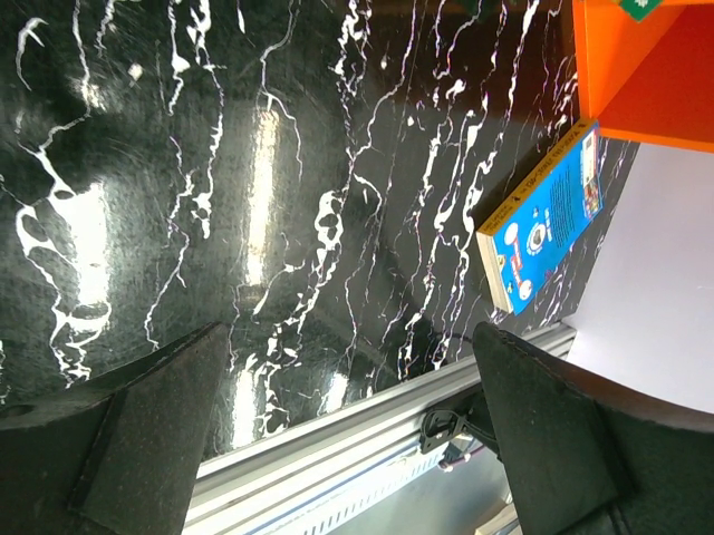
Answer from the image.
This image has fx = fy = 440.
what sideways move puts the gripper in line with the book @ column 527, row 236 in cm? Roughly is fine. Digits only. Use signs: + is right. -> 18
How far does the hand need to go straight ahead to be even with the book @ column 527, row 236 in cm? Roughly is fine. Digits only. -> 25
